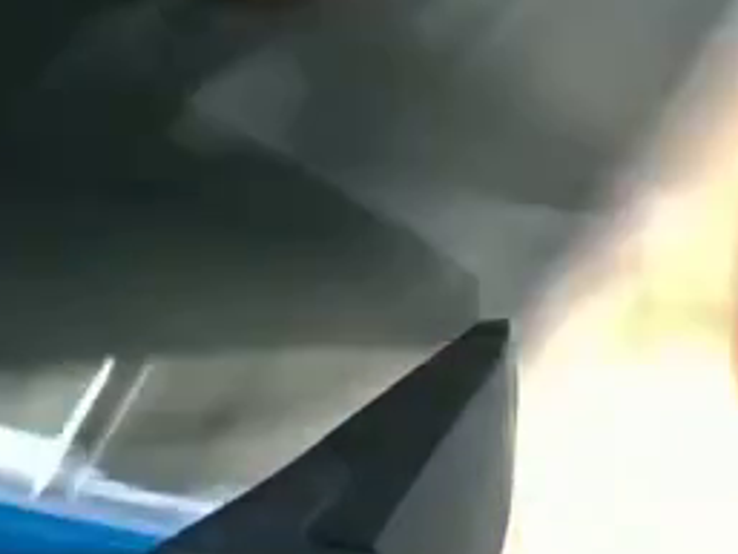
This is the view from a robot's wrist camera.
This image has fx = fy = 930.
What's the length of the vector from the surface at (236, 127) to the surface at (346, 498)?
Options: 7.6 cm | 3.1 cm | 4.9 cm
7.6 cm

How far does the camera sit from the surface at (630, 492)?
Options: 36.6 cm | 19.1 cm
19.1 cm

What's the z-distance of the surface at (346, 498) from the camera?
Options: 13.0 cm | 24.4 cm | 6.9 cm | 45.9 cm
6.9 cm

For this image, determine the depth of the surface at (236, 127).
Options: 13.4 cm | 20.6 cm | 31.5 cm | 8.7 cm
13.4 cm

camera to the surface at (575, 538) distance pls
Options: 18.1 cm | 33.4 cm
18.1 cm

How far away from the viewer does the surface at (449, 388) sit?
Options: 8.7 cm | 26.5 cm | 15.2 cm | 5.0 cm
8.7 cm

